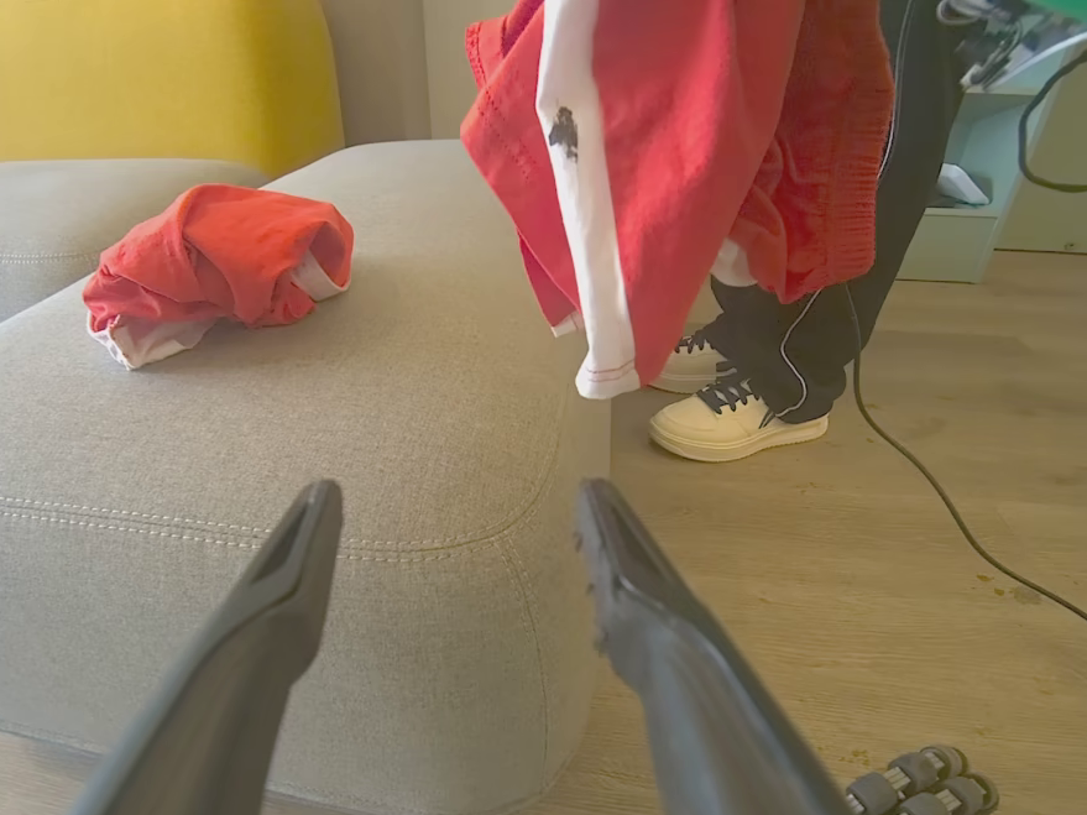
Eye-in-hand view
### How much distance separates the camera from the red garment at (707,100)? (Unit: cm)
The camera is separated from the red garment at (707,100) by 18.1 centimeters.

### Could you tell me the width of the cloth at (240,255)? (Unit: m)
To fit around the cloth at (240,255), the fingers should spread 0.083 meters.

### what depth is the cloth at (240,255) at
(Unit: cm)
The distance between the lens and the cloth at (240,255) is 37.0 centimeters.

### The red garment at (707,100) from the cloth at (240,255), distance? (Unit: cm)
The Euclidean distance from the red garment at (707,100) to the cloth at (240,255) measures 28.5 centimeters.

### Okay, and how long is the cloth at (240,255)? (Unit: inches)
Taking its longest dimension, the cloth at (240,255) measures about 6.9 inches.

